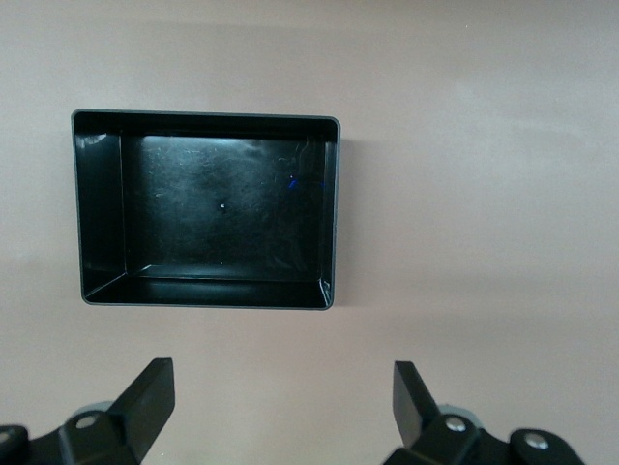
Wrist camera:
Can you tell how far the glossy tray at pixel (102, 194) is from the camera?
About 50.4 centimetres.

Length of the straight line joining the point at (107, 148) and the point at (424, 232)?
That's roughly 46.9 centimetres.

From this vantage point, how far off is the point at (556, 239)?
57.0 centimetres.

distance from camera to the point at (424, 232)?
The depth is 56.6 centimetres.

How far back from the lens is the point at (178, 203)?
Maybe 55.6 centimetres.

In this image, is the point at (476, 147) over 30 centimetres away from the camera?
yes

